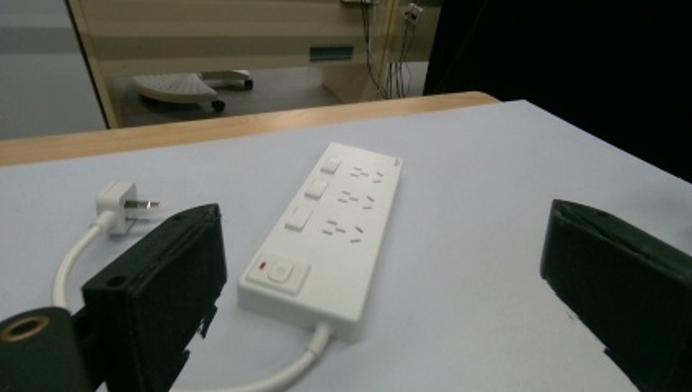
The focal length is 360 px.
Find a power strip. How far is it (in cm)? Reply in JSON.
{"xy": [330, 227], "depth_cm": 29.1}
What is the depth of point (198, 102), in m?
1.755
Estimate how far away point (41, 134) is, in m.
1.233
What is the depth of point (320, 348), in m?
0.225
